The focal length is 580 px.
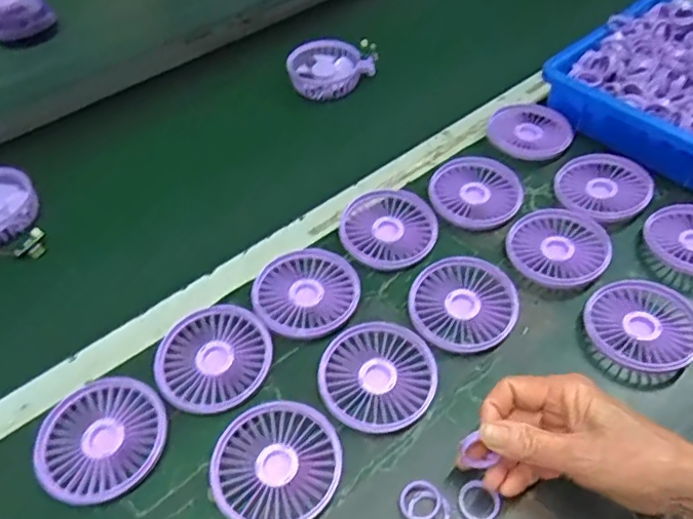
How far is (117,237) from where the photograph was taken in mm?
999

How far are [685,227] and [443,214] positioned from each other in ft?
0.747

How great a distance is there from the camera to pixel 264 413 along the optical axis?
426 mm

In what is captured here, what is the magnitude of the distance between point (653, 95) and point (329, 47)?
388mm

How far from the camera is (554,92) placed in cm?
61.8

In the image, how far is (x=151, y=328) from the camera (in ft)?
1.629

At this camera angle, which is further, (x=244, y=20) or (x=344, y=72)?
(x=244, y=20)

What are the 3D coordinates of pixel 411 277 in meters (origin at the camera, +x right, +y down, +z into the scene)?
(0.058, 0.016, 0.516)

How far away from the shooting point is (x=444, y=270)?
0.500 meters

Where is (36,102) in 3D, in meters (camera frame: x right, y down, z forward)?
(-0.436, -0.221, 0.849)

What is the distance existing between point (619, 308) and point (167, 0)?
1146mm

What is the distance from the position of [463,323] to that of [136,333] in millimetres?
274

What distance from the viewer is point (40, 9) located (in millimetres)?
878

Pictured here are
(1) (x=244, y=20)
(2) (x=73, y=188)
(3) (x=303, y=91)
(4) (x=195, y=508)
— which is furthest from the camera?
(2) (x=73, y=188)

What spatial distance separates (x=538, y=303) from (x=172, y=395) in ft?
1.011

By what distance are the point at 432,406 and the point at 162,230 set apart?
75.8 centimetres

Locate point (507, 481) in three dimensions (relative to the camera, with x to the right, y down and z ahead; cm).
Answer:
(10.4, 14.4, 36.4)

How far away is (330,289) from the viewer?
496mm

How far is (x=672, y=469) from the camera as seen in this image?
31.7 centimetres

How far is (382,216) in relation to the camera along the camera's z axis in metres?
0.550

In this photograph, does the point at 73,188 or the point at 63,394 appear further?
the point at 73,188

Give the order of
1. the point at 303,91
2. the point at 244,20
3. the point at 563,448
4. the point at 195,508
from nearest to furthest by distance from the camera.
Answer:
the point at 563,448, the point at 195,508, the point at 303,91, the point at 244,20

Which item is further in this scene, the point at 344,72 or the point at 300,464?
the point at 344,72
